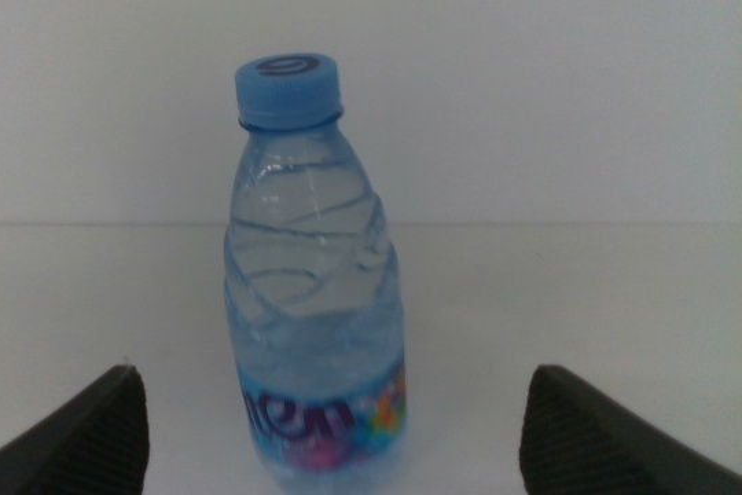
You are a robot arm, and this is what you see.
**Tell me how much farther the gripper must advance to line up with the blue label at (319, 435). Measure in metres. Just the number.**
0.087

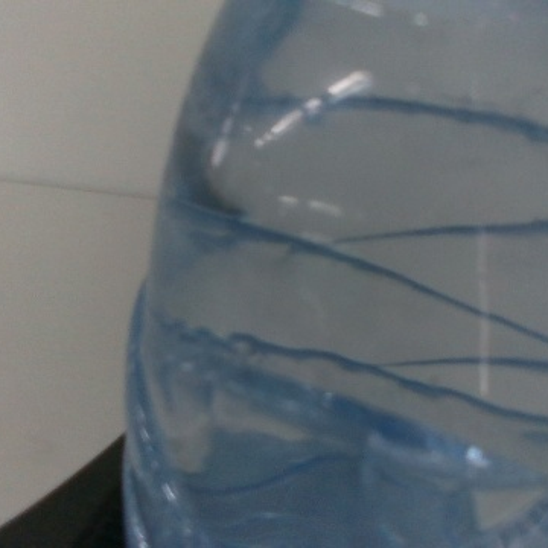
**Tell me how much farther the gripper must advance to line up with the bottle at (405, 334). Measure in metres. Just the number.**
0.116

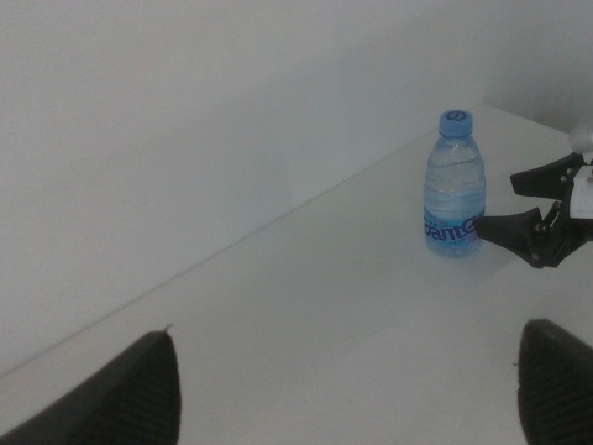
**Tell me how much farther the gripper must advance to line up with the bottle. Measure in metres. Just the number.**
0.423

